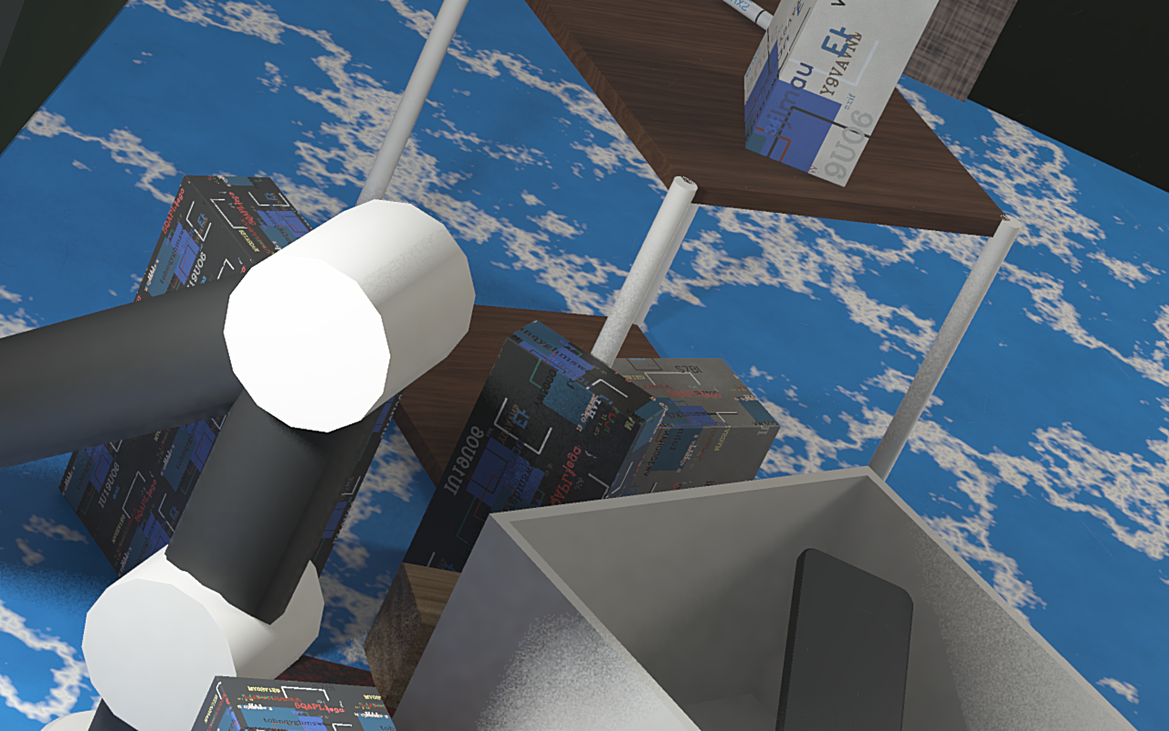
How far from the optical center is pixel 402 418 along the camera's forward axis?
2.304 m

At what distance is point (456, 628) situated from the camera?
76.94 inches

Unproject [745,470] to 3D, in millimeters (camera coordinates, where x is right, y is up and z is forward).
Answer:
(102, -66, 2326)

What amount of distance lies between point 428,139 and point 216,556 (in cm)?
94.2

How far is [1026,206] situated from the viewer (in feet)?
9.776

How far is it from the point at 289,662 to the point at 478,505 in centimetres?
32.0

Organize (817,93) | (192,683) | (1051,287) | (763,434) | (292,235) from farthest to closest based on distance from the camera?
1. (1051,287)
2. (763,434)
3. (817,93)
4. (292,235)
5. (192,683)

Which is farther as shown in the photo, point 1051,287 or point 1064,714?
point 1051,287

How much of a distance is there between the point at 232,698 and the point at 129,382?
0.558ft

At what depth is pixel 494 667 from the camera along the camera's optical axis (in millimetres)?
1935

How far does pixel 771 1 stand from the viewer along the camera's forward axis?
7.670ft

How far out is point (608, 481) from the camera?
208.4cm

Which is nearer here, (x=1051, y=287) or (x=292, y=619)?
(x=292, y=619)

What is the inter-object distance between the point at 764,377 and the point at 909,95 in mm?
587

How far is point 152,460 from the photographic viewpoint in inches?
79.71

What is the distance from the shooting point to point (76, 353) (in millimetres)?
1784

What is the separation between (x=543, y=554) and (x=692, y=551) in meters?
0.124

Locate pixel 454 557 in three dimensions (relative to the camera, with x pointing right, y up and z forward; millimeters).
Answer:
(-76, -112, 2147)

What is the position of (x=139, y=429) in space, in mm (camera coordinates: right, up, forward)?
(-217, -31, 1790)

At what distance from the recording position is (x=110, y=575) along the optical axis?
2053 millimetres

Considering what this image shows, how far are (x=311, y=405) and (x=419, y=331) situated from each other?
0.060 metres

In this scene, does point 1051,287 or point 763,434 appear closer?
point 763,434

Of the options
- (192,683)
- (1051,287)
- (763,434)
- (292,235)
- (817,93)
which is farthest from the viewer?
(1051,287)
